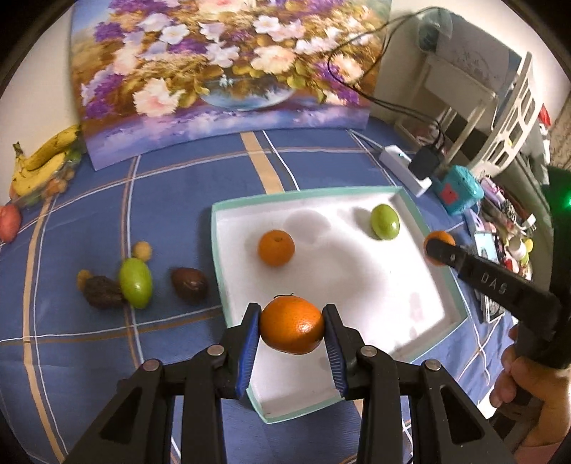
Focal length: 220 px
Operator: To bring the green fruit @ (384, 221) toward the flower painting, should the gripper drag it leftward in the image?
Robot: yes
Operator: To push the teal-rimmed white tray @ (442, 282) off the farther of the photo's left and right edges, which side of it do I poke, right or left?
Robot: right
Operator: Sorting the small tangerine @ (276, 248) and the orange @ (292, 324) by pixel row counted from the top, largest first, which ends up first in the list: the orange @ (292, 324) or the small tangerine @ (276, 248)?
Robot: the orange
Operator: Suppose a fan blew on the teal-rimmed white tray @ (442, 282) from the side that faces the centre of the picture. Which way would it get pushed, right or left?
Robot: right
